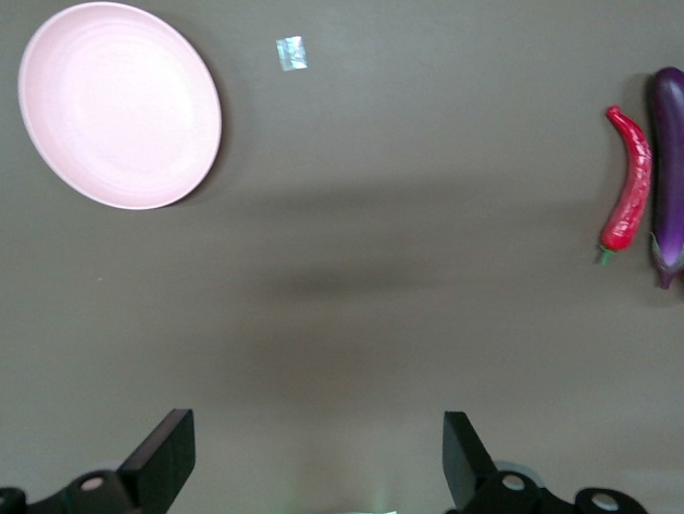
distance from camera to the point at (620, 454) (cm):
59
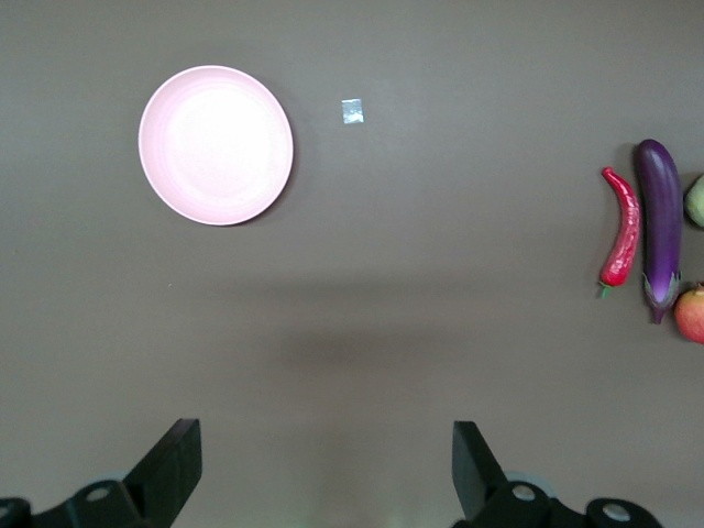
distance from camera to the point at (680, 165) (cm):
56
